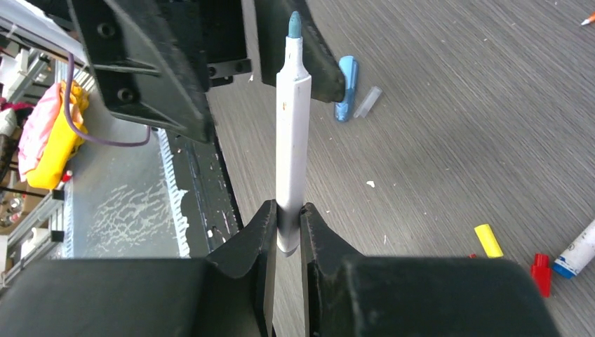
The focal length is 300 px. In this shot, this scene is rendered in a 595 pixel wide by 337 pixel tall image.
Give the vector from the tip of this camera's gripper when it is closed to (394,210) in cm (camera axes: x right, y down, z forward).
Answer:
(11.3, 2.4, 18.2)

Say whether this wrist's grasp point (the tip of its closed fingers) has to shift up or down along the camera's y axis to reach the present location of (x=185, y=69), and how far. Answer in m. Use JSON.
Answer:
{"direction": "up", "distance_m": 0.057}

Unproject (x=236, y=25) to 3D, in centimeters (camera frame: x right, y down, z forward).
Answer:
(-3.7, -9.4, 19.4)

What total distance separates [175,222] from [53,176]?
1.599ft

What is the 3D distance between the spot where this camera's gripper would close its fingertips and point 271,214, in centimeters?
2.6

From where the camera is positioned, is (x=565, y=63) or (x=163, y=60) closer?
(x=163, y=60)

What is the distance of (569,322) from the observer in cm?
23.9

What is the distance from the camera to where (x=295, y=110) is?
0.107 m

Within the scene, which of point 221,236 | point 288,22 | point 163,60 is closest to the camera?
point 163,60

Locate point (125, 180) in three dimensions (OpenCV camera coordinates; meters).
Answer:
(-0.353, 0.017, 0.634)

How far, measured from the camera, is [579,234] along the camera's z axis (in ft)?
0.813

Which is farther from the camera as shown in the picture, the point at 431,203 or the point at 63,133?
the point at 63,133

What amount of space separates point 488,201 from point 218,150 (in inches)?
15.30

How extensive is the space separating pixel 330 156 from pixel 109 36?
28.8 centimetres

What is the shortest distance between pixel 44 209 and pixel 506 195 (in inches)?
38.82

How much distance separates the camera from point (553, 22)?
29.3cm

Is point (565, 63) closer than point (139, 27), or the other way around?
point (139, 27)

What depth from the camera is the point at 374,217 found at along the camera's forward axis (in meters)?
0.342

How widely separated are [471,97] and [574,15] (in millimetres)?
109

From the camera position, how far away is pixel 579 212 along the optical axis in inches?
9.89

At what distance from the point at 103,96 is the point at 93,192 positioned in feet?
2.205

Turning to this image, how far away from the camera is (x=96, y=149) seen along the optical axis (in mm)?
740

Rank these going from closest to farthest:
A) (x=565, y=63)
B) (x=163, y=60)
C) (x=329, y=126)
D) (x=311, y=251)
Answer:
1. (x=311, y=251)
2. (x=163, y=60)
3. (x=565, y=63)
4. (x=329, y=126)

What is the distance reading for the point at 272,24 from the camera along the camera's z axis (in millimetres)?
165

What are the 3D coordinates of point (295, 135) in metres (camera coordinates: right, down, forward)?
(0.000, -0.014, 0.114)

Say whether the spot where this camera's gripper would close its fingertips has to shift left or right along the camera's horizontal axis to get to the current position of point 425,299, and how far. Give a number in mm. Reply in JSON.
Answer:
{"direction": "right", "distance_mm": 17}

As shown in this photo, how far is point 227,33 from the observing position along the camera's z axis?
0.194m
